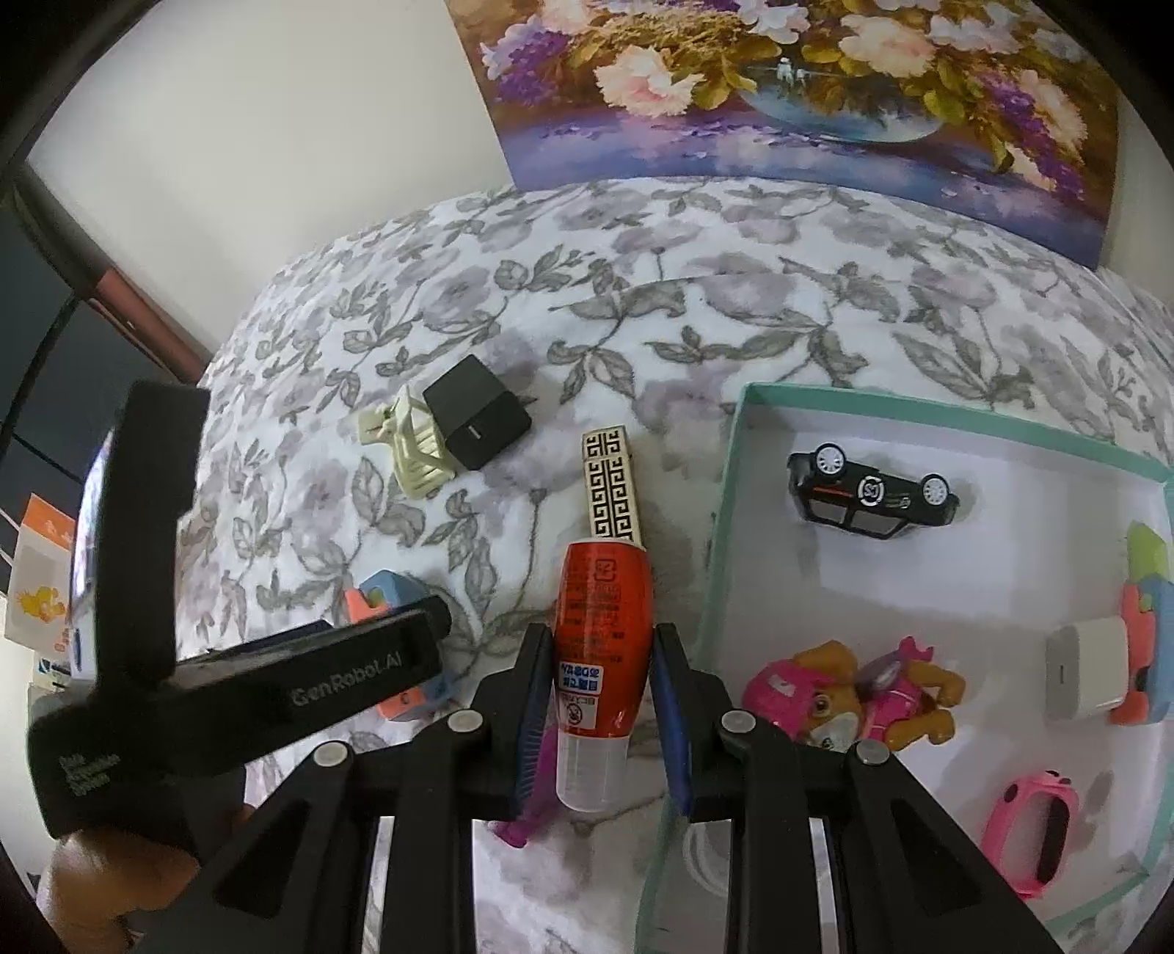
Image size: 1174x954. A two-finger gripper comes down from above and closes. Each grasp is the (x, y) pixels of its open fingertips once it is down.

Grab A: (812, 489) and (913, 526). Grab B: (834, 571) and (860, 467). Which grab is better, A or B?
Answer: B

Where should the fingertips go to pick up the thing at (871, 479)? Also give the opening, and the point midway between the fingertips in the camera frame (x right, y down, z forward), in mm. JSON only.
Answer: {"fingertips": [[770, 471], [945, 554]], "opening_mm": 86, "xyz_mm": [109, -2, 162]}

